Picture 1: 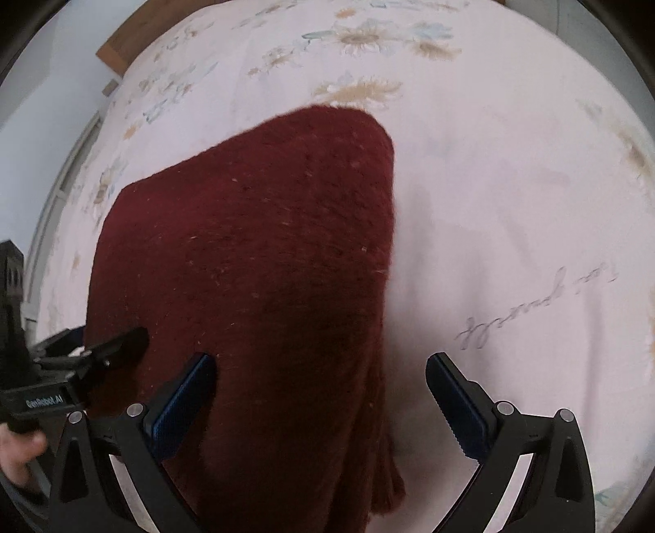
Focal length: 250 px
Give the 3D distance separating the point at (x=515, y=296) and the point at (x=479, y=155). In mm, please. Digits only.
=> 96
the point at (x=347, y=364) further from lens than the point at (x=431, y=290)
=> No.
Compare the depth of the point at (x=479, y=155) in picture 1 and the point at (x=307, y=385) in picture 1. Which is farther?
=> point at (x=479, y=155) in picture 1
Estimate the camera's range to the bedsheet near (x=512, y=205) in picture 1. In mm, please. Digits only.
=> 118
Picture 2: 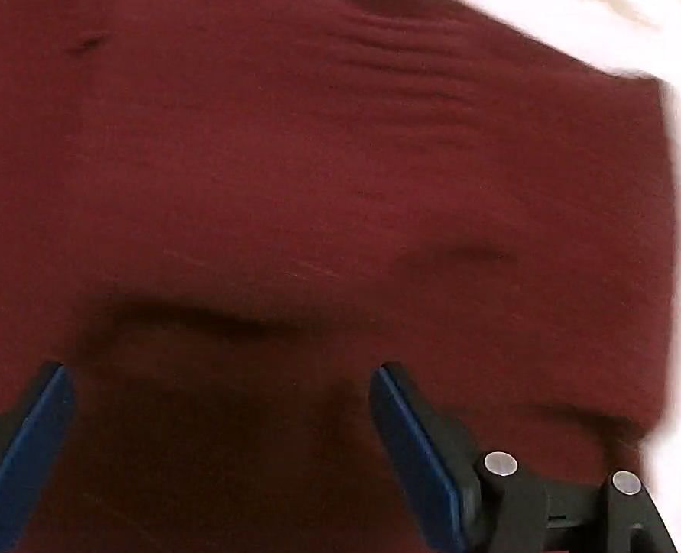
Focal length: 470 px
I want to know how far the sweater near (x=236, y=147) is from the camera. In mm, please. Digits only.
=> 169
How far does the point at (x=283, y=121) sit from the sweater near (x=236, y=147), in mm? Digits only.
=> 22
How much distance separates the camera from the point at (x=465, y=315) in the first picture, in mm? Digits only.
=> 117
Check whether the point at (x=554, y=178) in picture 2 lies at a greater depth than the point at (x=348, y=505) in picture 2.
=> Yes.
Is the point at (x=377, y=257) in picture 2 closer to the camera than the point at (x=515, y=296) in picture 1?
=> No.
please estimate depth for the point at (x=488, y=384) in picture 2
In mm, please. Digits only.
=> 159
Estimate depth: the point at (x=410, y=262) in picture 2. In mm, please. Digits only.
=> 169
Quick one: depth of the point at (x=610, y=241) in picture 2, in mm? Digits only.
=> 174
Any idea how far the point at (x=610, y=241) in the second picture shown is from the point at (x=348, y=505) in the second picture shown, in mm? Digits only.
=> 143
